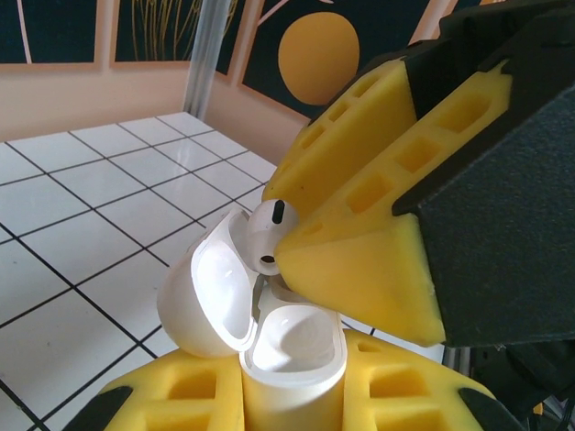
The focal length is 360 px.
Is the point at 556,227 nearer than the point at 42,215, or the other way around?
the point at 556,227

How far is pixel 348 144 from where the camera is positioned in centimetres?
11.3

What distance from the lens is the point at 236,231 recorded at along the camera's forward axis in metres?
0.095

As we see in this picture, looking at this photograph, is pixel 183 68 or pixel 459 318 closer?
pixel 459 318

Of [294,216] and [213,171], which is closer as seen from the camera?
[294,216]

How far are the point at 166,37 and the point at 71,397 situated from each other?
2.201 ft

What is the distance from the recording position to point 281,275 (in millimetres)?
96

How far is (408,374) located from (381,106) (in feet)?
0.249

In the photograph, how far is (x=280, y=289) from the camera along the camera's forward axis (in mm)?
92

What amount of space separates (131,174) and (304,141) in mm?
532

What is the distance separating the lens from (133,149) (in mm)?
648

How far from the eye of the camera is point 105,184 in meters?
0.545

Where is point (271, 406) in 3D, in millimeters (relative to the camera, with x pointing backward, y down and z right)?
(-64, 34, -3)

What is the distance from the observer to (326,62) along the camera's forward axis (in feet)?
2.405

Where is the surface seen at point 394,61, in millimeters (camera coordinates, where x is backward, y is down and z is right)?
(-112, -47, 33)

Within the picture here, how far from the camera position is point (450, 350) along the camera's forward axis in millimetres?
511

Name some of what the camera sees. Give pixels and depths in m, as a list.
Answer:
- white charging case [290,348]: 0.075 m

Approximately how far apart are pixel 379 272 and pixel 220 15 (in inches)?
33.64
